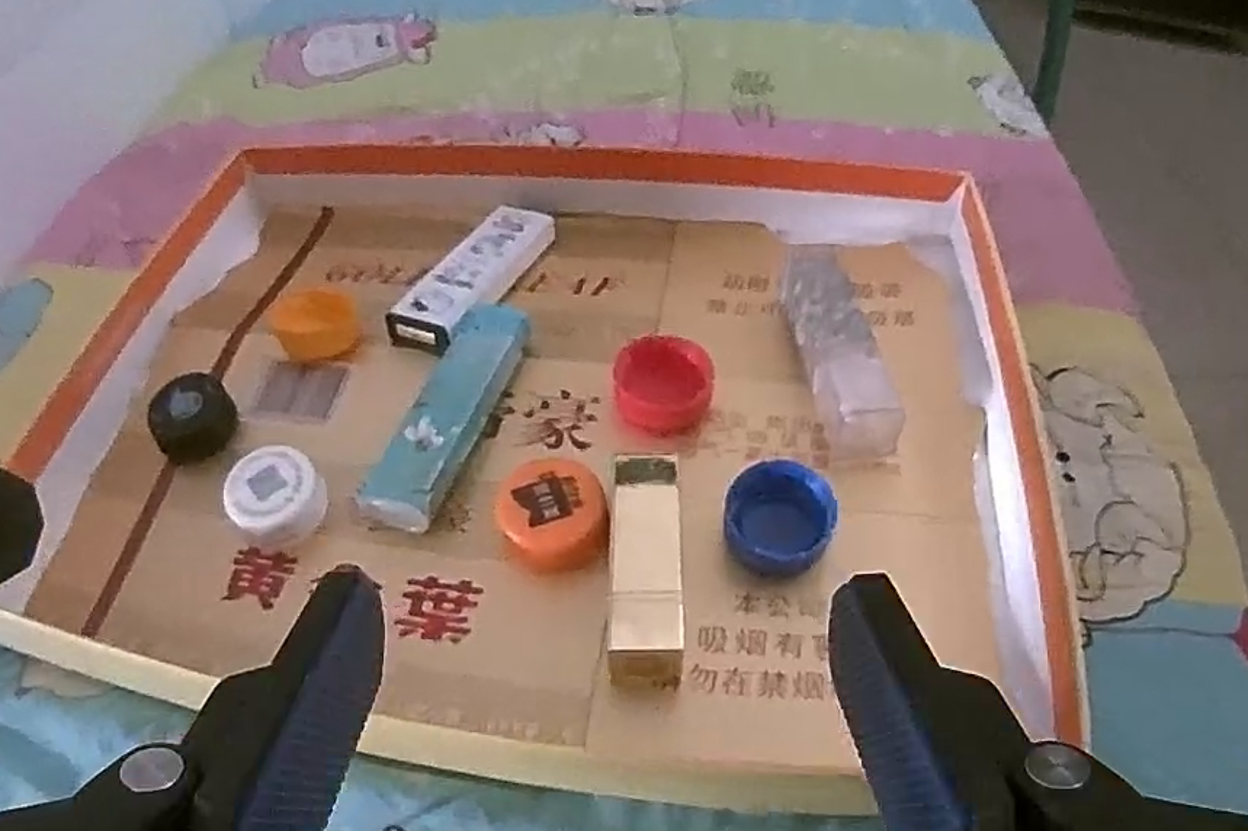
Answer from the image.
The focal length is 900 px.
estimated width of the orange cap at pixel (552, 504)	29mm
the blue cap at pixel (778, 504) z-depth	240mm
